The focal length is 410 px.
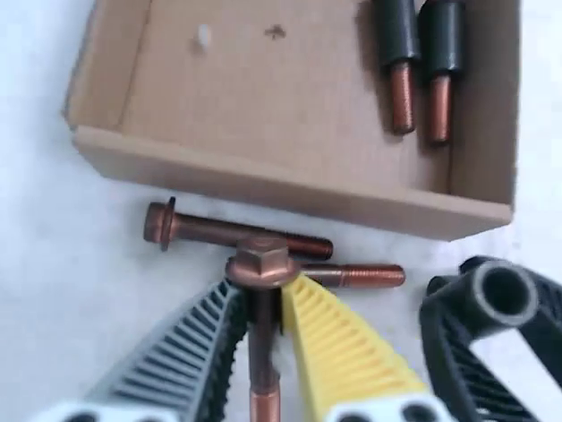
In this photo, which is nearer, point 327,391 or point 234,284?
point 327,391

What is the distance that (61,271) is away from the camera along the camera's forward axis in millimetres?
154

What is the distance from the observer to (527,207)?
0.674ft

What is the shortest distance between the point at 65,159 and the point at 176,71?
0.213 ft

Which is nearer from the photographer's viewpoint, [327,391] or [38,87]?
[327,391]

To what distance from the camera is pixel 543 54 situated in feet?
0.73

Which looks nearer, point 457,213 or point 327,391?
point 327,391

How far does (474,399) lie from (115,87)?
164mm

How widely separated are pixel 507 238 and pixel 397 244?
0.06m

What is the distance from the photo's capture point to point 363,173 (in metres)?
0.20

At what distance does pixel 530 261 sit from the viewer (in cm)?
19.9

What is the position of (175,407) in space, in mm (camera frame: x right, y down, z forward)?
(-20, 38, 79)

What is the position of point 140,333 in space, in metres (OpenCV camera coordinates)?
(-0.054, 0.048, 0.158)

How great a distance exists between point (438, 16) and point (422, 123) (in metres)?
0.05

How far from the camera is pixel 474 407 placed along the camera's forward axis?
9.5 centimetres

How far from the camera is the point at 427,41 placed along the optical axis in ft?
0.68

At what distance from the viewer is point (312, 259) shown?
0.17m
